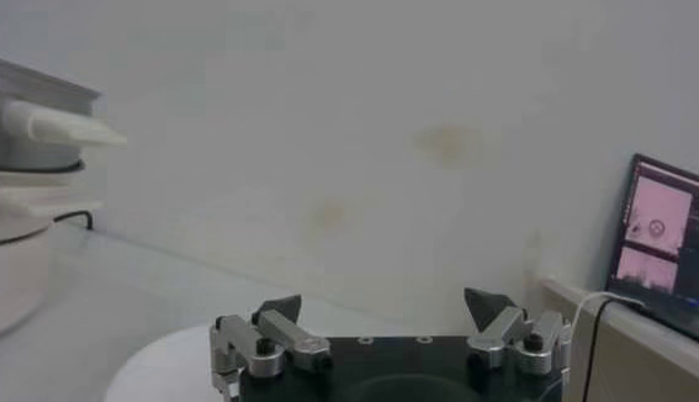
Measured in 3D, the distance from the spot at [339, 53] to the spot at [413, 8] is 14.2 cm.
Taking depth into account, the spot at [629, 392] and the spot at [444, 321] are 30.3 cm apart.
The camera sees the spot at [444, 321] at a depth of 70.9 cm.
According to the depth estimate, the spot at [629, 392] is 45.1 cm from the camera.
